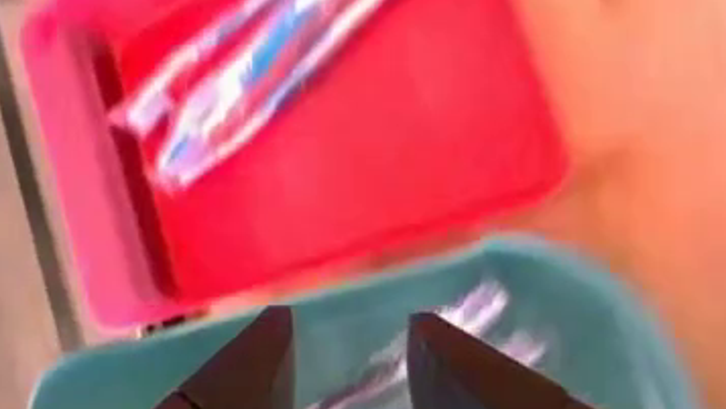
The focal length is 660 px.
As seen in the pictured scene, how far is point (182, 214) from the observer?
384 millimetres

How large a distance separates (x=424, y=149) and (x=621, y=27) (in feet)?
0.32

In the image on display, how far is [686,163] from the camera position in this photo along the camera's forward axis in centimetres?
28.3

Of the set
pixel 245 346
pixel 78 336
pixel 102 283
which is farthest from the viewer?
pixel 78 336

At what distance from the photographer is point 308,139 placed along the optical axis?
35.2 centimetres

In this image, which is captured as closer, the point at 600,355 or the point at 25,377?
the point at 600,355

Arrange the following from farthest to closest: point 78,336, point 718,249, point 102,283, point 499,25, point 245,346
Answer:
point 78,336 → point 102,283 → point 499,25 → point 718,249 → point 245,346

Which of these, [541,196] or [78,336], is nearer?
[541,196]

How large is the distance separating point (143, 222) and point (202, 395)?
33.1 cm

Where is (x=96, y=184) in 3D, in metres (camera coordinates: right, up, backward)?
(-0.154, 0.012, -0.366)

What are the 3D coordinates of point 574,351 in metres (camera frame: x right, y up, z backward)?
(0.090, -0.064, -0.295)

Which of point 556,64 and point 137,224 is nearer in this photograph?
point 556,64

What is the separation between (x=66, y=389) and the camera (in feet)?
0.95

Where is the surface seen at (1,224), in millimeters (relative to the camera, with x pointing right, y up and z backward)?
(-995, -56, -1706)

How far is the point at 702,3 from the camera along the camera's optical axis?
27.8cm

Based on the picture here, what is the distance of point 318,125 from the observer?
1.146ft

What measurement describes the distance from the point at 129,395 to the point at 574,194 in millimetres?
231

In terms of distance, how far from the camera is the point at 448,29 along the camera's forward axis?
12.62 inches

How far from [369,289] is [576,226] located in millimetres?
98

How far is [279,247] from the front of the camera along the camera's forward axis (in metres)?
0.36

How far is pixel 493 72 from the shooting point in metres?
0.31

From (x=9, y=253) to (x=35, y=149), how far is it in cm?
30.5

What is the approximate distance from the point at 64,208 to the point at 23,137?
151.2 cm
